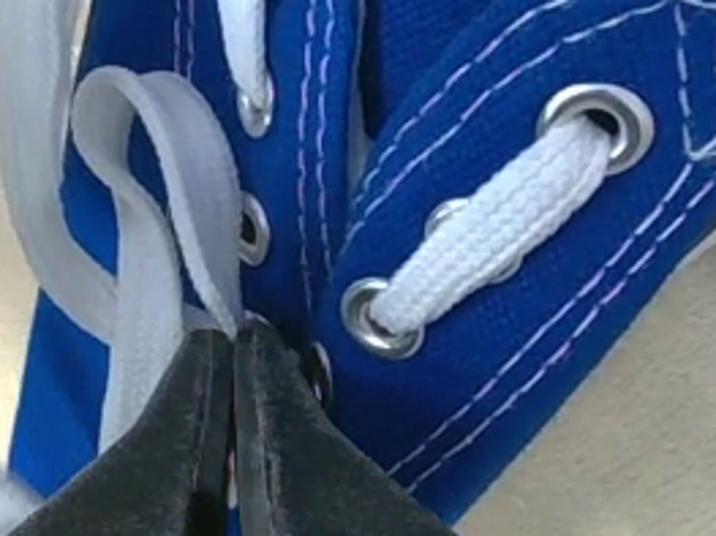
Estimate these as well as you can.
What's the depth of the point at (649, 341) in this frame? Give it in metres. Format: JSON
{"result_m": 0.165}
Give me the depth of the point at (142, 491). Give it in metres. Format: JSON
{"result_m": 0.090}
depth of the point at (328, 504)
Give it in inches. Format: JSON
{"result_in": 3.5}
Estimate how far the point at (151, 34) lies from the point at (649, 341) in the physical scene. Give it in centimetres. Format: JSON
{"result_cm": 7.8}
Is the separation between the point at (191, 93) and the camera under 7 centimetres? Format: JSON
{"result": false}
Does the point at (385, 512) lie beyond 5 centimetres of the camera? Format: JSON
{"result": true}
